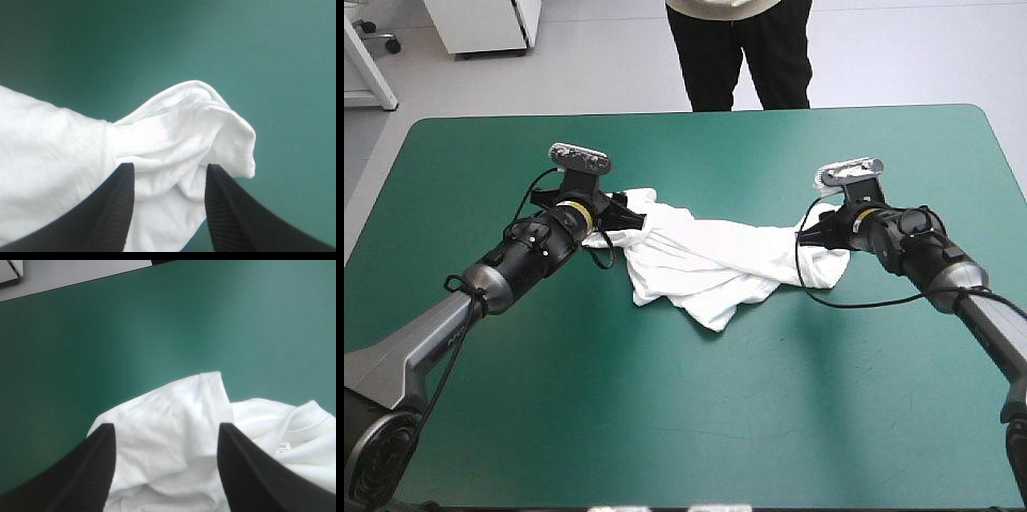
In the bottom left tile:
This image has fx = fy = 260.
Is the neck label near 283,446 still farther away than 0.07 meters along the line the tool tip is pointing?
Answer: yes
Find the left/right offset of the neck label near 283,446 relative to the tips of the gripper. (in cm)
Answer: right 10.7 centimeters
